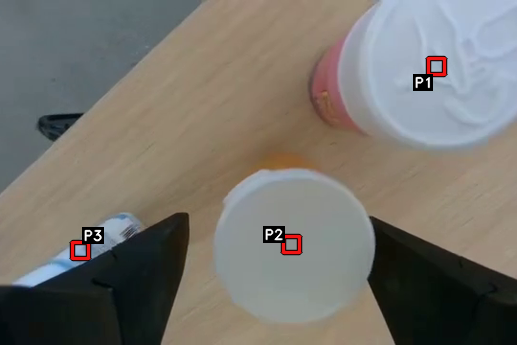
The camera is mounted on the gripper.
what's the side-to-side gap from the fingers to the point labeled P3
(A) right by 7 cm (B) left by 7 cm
(B) left by 7 cm
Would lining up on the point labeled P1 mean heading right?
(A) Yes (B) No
(A) Yes
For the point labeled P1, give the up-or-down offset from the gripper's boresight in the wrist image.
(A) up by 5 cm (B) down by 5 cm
(A) up by 5 cm
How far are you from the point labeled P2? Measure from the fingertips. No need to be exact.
3 cm
